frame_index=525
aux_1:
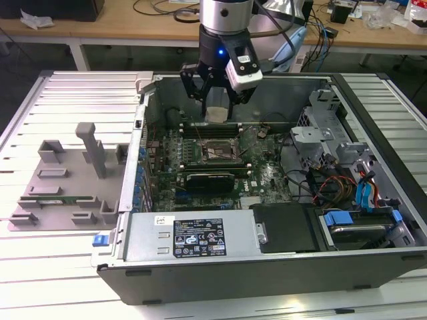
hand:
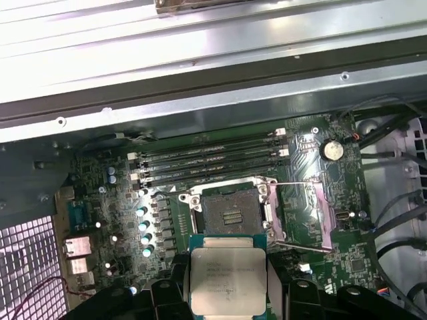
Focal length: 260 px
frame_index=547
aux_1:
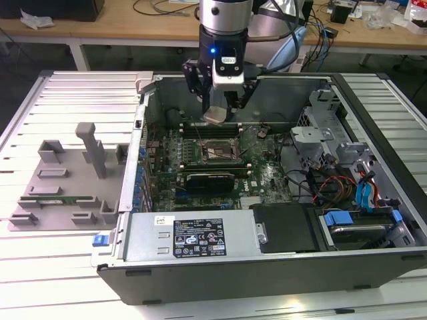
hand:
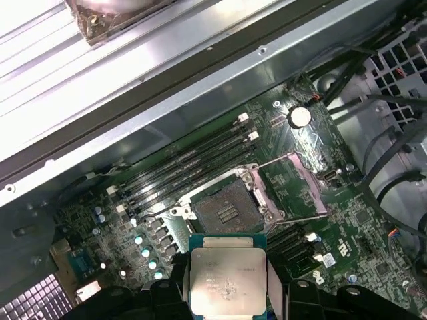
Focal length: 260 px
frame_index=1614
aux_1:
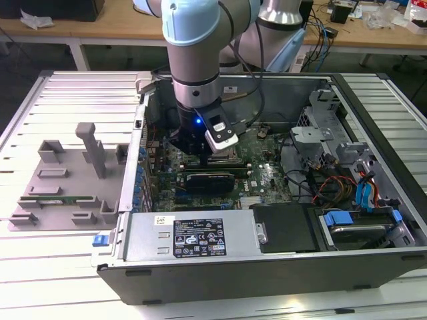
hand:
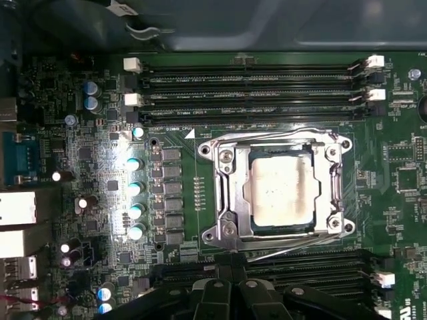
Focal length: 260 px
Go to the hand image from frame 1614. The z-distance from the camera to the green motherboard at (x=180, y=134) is 170mm.
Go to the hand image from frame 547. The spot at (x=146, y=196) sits 273mm from the camera.
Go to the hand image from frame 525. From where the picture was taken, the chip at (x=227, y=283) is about 145mm away.
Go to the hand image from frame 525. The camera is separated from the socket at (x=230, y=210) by 273mm.
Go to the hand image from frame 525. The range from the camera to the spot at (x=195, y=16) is 298mm.
